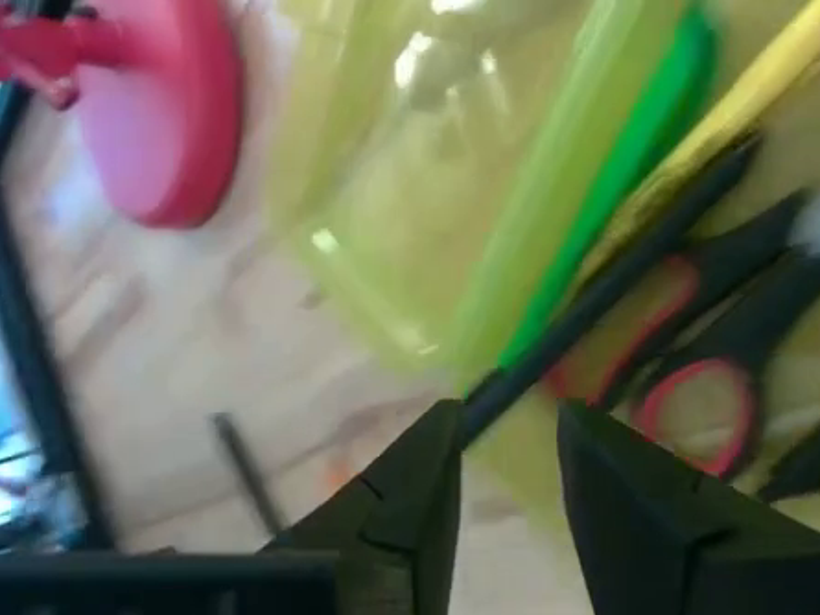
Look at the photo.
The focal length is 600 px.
> Which way is the scissors @ (796,245), left or right of the gripper jaws?
right
> In this wrist-cam shot, should you move up or down to point straight at the scissors @ (796,245)?
up
> Along the tool's pointing axis, how far past the tip is the scissors @ (796,245) (cm)?
6.7
